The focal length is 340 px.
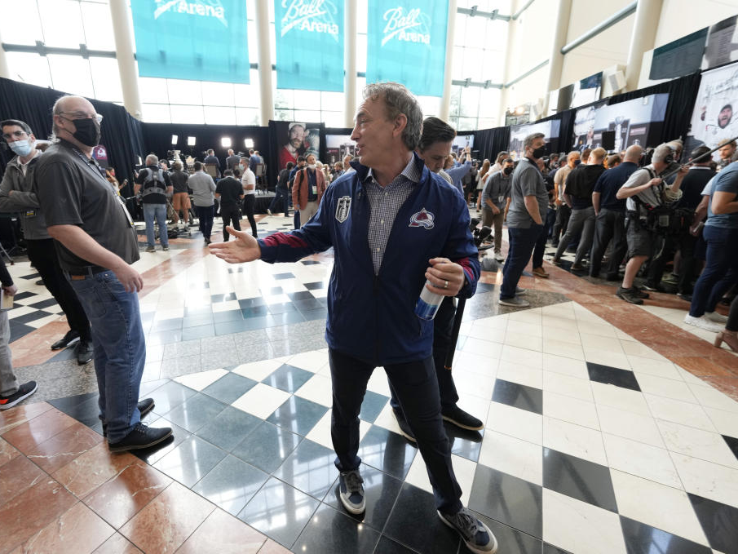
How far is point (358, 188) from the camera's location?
1.14 metres

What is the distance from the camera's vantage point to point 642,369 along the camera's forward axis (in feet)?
8.45

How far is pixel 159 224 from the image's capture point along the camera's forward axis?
6.02m

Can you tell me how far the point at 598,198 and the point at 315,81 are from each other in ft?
41.8

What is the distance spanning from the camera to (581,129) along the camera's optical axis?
10.5m

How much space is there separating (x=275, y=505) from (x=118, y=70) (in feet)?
57.4

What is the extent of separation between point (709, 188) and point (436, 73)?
571 inches

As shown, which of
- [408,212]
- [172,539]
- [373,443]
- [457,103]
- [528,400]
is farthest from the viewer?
[457,103]

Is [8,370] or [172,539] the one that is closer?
[172,539]

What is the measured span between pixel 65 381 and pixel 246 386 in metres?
1.26

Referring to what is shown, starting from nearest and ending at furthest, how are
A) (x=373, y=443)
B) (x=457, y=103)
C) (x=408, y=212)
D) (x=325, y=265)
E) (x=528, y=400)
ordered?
(x=408, y=212) → (x=373, y=443) → (x=528, y=400) → (x=325, y=265) → (x=457, y=103)

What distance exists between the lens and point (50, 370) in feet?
8.01

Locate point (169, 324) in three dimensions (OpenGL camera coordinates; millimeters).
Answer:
(-1938, -457, -3250)

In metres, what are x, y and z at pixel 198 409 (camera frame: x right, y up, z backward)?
(-1.05, -0.81, -2.06)

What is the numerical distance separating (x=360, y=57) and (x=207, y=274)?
46.9 ft

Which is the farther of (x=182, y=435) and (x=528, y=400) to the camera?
(x=528, y=400)

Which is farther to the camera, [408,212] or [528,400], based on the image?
[528,400]

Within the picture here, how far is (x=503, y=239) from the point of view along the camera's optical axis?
7167mm

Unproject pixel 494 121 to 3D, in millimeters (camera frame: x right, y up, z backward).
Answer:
(7032, 8750, -19001)

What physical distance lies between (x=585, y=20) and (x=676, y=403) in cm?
1536

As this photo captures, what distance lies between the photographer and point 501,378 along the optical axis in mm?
2431

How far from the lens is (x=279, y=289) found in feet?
14.0

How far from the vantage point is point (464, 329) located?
10.4ft
